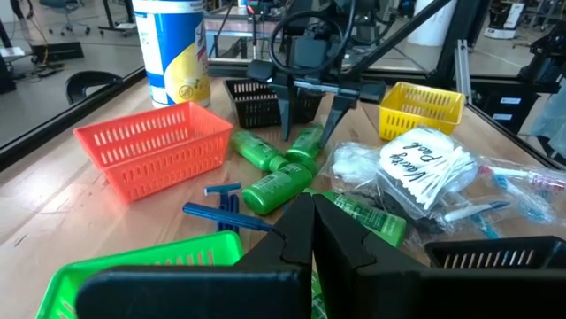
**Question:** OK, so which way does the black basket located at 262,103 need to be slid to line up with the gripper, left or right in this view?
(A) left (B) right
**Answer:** (B) right

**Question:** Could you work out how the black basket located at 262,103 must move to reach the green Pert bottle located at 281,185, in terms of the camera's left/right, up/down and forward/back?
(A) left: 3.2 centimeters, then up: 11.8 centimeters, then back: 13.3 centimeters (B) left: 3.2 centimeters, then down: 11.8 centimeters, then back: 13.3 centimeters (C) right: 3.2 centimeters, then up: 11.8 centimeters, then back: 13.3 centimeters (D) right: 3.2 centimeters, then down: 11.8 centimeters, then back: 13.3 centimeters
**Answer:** (D) right: 3.2 centimeters, then down: 11.8 centimeters, then back: 13.3 centimeters

